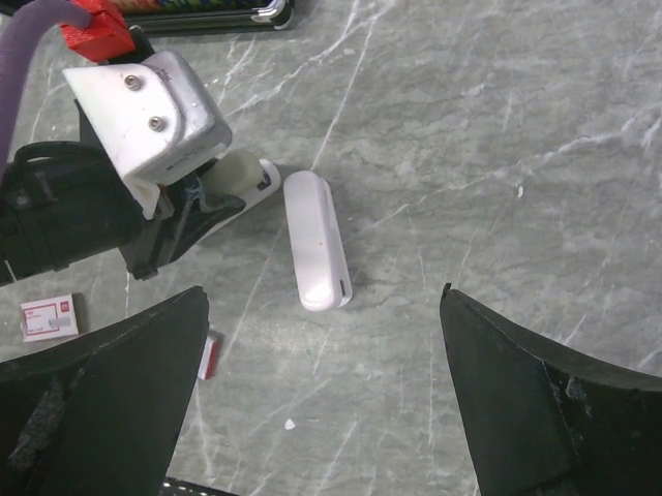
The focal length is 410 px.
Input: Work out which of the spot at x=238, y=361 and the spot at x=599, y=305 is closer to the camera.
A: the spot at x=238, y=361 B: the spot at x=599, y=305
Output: B: the spot at x=599, y=305
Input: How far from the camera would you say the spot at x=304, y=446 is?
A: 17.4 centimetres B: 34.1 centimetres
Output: B: 34.1 centimetres
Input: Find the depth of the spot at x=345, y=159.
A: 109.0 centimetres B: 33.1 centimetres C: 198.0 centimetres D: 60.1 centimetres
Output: B: 33.1 centimetres
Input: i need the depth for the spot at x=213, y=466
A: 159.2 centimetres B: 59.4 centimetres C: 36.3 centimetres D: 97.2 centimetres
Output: C: 36.3 centimetres
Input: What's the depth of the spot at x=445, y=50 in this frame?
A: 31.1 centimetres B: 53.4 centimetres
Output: A: 31.1 centimetres
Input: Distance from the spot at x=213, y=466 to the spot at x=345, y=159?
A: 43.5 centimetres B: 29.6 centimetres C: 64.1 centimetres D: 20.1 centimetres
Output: B: 29.6 centimetres
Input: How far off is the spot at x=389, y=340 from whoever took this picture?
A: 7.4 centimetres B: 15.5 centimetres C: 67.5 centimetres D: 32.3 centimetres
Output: D: 32.3 centimetres
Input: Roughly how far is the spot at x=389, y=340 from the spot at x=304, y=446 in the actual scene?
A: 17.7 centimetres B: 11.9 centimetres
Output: B: 11.9 centimetres
